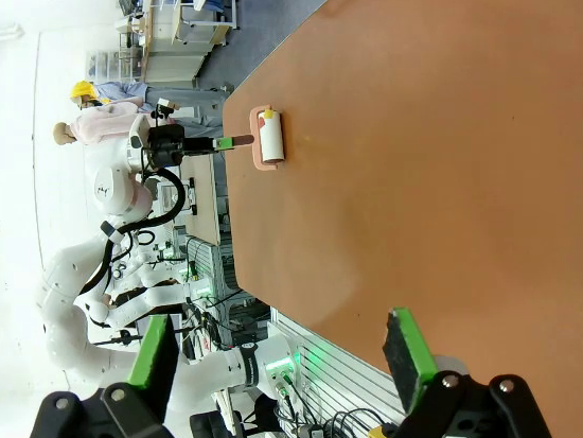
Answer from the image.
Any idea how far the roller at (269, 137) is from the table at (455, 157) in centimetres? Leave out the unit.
45.1
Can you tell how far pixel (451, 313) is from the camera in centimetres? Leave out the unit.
41.4
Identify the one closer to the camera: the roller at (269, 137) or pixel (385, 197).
pixel (385, 197)
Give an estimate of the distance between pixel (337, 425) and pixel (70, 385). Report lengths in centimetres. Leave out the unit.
361.4
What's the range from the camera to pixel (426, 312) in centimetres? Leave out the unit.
45.3
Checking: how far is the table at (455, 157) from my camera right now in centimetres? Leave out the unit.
39.0
